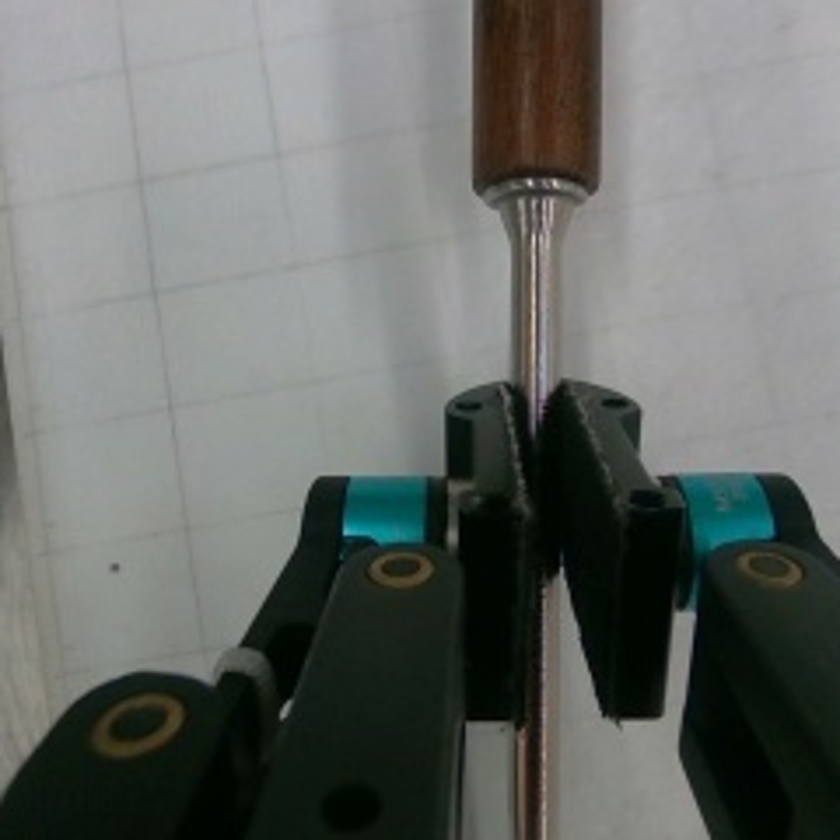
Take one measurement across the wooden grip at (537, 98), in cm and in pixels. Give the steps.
Real size ≈ 1.4 cm
Endpoints: (477, 98), (596, 98)
Size in the image = 596 - 477 = 119 px
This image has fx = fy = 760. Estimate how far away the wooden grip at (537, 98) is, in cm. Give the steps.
Depth = focal length × real size / size in the image = 760 × 1.4 / 119 = 8.9 cm
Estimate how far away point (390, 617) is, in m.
0.06
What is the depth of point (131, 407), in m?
0.12
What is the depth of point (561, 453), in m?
0.10
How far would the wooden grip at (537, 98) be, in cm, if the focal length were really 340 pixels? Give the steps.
Depth = focal length × real size / size in the image = 340 × 1.4 / 119 = 4.0 cm
